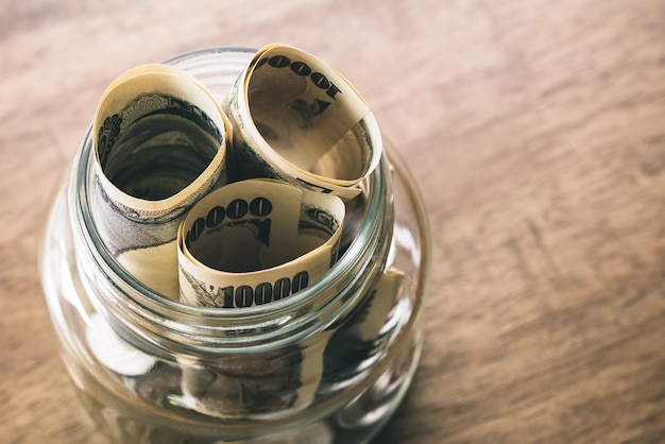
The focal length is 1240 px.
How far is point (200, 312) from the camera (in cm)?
34.0
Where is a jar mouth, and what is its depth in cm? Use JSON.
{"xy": [235, 319], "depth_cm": 34.1}
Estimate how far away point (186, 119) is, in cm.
36.5
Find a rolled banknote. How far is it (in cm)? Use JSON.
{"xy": [154, 167], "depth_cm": 38.2}
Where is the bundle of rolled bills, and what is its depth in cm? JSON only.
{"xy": [231, 176], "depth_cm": 36.6}
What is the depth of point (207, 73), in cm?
39.2
